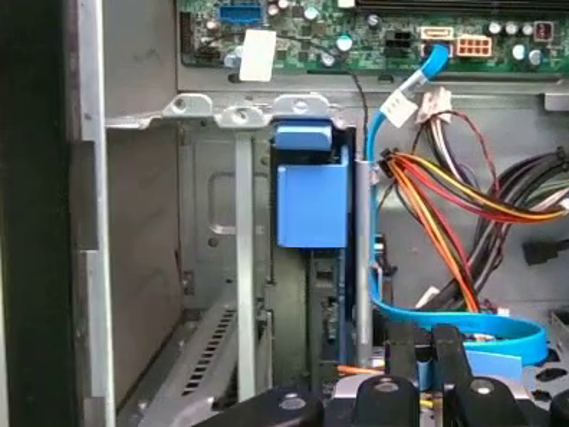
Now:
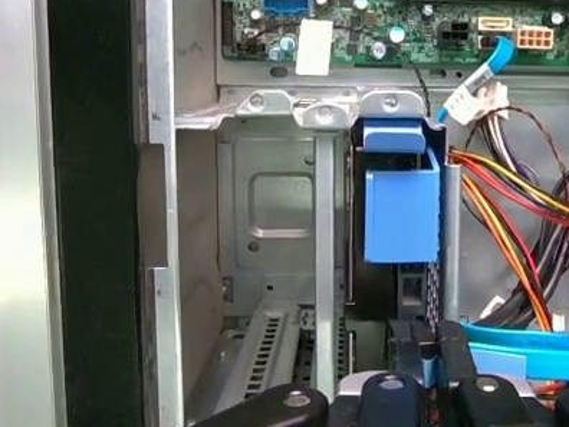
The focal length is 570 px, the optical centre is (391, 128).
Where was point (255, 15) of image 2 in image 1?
[210, 24]
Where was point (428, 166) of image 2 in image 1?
[338, 161]
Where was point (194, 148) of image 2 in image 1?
[148, 149]
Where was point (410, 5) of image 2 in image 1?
[357, 15]
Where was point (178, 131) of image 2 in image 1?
[110, 130]
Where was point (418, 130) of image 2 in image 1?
[327, 129]
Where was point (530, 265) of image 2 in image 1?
[462, 257]
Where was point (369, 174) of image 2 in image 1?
[282, 168]
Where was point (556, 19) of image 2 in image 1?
[494, 28]
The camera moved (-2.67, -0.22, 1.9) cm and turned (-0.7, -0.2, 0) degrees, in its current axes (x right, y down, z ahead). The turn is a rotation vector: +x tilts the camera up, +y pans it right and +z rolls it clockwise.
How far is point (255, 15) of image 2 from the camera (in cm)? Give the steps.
Match in image 1: (210, 24)
Lens distortion: small
Corrected for the turn = (210, 24) rotated by (0.7, 0.2, 0) degrees = (212, 17)
Shift in x = 212 − 255 = -43 px
Pixels from centre = 212 − 391 = -179 px
Depth = (focal length × move right − pixels from centre × move ahead) / shift = (570 × (-2.67) − (-179) × 1.9) / (-43) = (-1521.9 − (-340.1)) / (-43) = -1181.8 / (-43) = 27.5 cm
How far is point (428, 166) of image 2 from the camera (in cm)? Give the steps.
Match in image 1: (338, 161)
Lens distortion: small
Corrected for the turn = (338, 161) rotated by (0.7, 0.2, 0) degrees = (340, 154)
Shift in x = 340 − 428 = -88 px
Pixels from centre = 340 − 391 = -51 px
Depth = (focal length × move right − pixels from centre × move ahead) / shift = (570 × (-2.67) − (-51) × 1.9) / (-88) = (-1521.9 − (-96.9)) / (-88) = -1425 / (-88) = 16.2 cm
